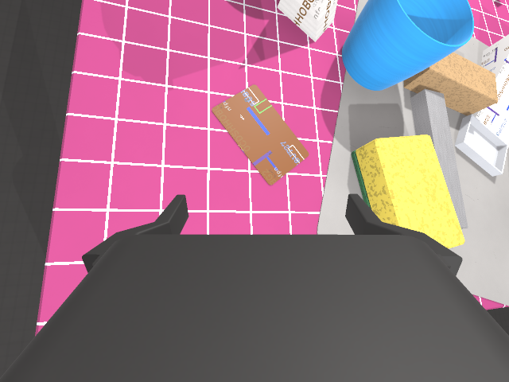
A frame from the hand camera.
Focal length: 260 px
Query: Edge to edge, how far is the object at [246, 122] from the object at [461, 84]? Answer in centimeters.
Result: 16.5 centimeters.
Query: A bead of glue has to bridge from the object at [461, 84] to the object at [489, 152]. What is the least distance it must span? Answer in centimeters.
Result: 0.5 centimeters.
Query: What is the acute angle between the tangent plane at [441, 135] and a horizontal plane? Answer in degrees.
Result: 0 deg.
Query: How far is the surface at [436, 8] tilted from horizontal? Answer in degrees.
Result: 85 deg.
